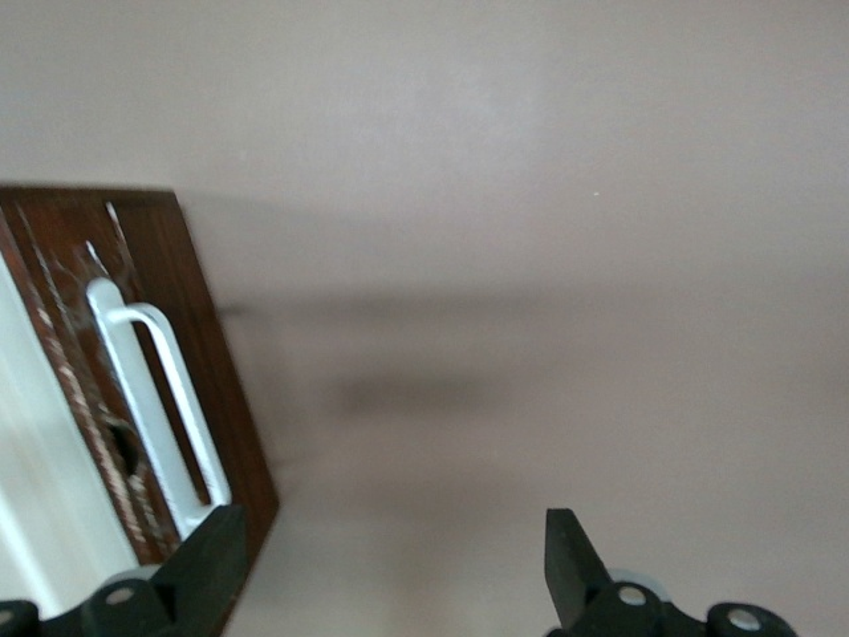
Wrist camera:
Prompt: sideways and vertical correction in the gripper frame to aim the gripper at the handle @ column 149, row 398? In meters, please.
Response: left: 0.186, down: 0.033

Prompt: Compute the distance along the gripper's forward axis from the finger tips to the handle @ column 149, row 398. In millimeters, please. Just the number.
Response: 201

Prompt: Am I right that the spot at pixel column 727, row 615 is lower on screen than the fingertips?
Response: yes

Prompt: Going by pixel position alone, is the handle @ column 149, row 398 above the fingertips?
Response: yes

